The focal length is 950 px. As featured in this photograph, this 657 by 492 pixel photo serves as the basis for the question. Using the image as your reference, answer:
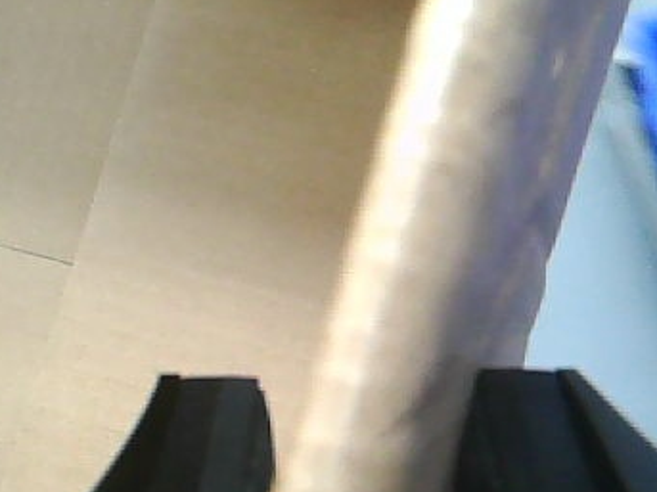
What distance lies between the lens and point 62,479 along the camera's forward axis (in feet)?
1.064

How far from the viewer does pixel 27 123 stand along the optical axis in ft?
1.108

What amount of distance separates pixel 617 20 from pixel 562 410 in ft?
0.297

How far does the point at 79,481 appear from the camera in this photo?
322 millimetres

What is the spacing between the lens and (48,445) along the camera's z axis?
1.077 ft

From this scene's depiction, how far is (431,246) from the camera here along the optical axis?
0.276 ft

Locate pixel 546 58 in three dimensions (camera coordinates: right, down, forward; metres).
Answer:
(0.023, -0.020, 0.096)

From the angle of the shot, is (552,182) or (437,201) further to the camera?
(552,182)

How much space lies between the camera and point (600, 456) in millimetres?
92

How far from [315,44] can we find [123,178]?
8.1 cm

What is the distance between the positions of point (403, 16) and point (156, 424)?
0.786 feet

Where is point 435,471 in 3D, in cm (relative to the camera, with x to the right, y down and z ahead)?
(1.1, 2.3, 9.7)

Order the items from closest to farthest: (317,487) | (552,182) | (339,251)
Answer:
(317,487) → (552,182) → (339,251)

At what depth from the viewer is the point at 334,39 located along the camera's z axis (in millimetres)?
317

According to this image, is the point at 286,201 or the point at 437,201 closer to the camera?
the point at 437,201

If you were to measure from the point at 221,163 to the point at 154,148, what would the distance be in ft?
0.083

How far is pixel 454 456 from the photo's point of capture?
10.3 centimetres

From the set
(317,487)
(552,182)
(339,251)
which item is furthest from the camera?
(339,251)

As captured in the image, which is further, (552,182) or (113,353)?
(113,353)

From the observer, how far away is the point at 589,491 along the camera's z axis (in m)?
0.091

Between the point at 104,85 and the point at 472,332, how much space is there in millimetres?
262

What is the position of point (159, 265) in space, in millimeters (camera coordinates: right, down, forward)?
(-57, 6, 322)
